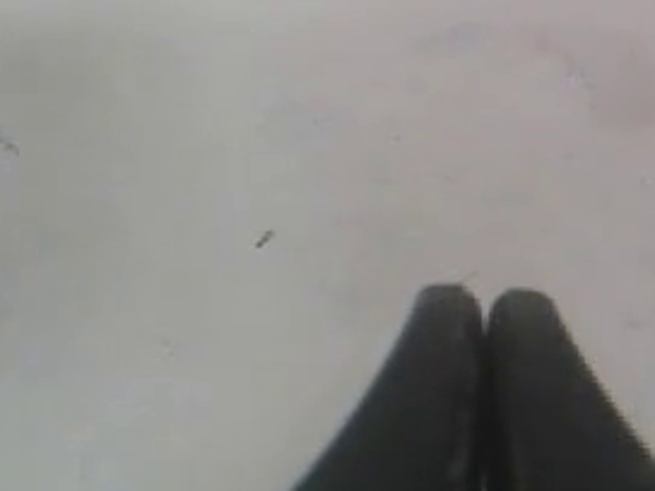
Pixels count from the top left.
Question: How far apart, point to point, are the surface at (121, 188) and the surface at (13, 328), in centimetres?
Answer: 5.7cm.

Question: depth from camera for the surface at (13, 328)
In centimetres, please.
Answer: 34.8cm.

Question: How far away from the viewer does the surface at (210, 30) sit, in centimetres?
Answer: 43.7cm.

